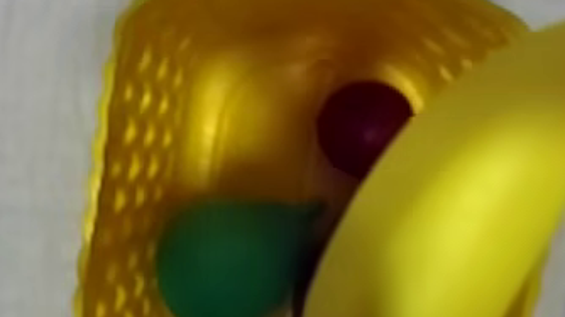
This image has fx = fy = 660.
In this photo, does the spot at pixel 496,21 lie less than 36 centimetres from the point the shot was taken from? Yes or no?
yes
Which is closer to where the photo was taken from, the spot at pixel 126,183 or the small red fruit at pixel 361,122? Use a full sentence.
Depth-wise, of the spot at pixel 126,183 and the small red fruit at pixel 361,122, the nearer is the spot at pixel 126,183.
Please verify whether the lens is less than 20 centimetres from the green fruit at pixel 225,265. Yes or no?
no
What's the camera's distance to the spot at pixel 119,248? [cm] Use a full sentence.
In camera coordinates, the spot at pixel 119,248 has a depth of 25.3 centimetres.
